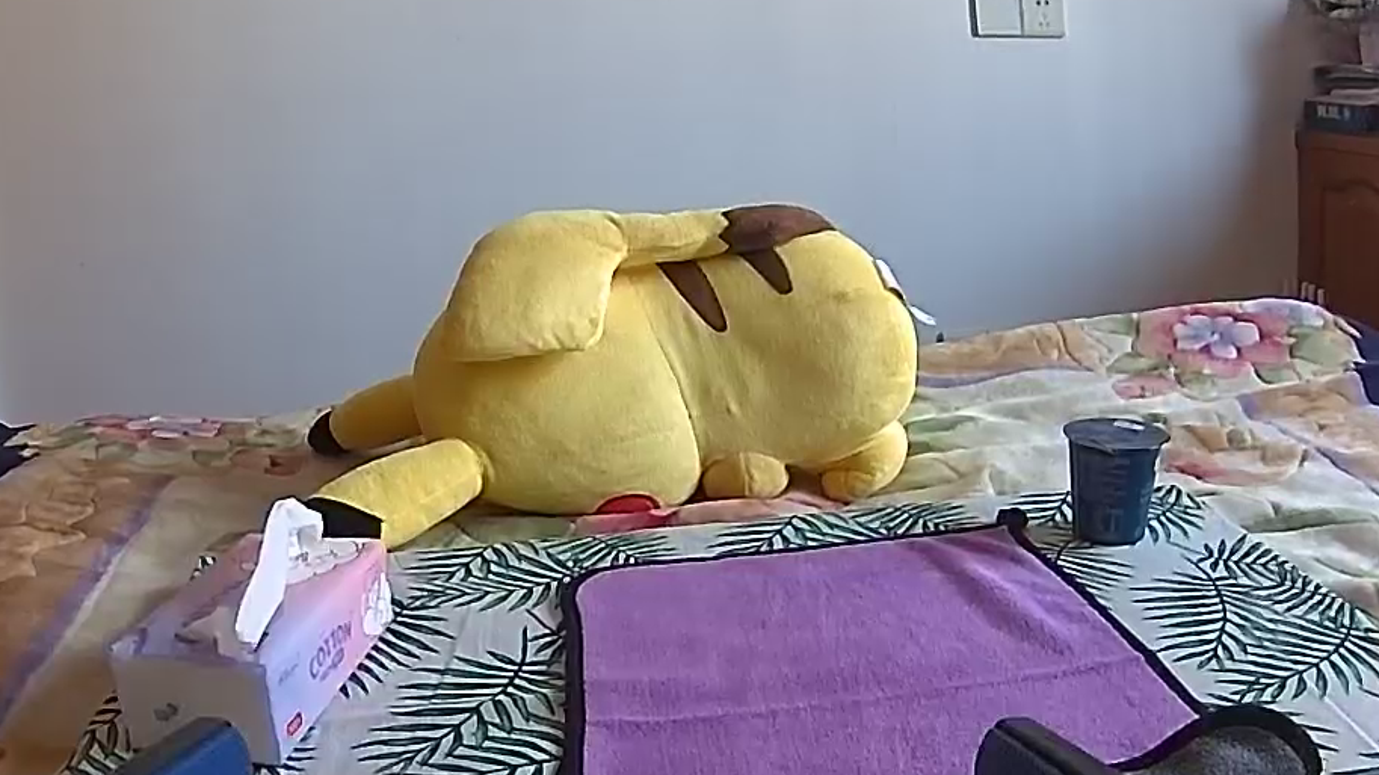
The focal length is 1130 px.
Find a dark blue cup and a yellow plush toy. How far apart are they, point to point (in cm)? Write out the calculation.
Dark blue cup: pixel (1109, 447), depth ≈ 62.8 cm
Yellow plush toy: pixel (597, 358), depth ≈ 79.1 cm
Gap across the image ≈ 31.5 cm
Depth gap = 79.1 − 62.8 = 16.3 cm
Distance = √(gap across the image² + depth gap²) = √(31.5² + 16.3²) = 35.5 cm
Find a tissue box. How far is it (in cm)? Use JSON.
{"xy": [186, 665], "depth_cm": 47.1}
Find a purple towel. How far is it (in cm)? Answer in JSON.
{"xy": [832, 686], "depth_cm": 51.1}
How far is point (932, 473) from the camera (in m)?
0.845
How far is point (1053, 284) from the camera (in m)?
1.833
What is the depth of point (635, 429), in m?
0.797
